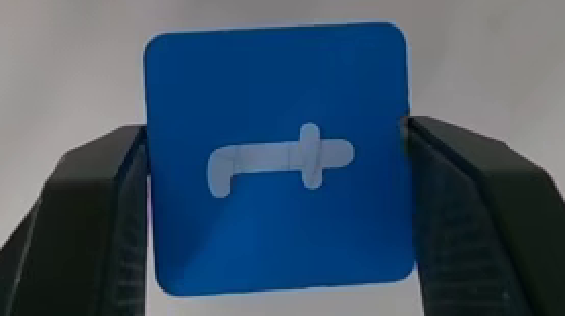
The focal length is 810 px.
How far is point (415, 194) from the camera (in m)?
0.10
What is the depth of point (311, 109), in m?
0.10
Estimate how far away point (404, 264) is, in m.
0.10
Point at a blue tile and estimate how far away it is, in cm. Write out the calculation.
Position in the image: (280, 155)
Opposite edges: (274, 30), (285, 289)
Apparent span = sqrt((285 - 274)^2 + (289 - 30)^2) = 259 px
Real span ≈ 3.1 cm
Distance from the camera = focal length * real span / apparent span = 810 * 3.1 / 259 = 9.7 cm
